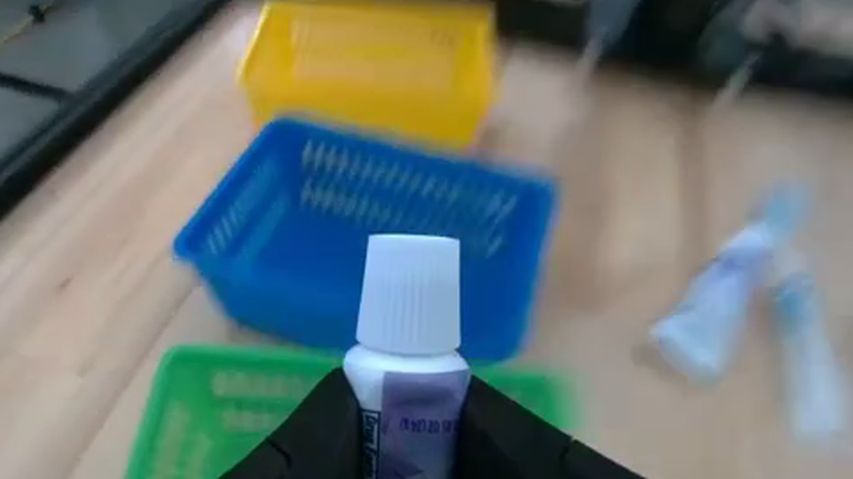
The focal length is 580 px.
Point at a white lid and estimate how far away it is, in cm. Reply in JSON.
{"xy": [410, 285], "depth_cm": 9.7}
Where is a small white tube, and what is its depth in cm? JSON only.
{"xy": [695, 332], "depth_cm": 28.8}
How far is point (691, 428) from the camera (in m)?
0.270
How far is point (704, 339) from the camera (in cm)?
28.6
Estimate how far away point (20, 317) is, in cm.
29.7
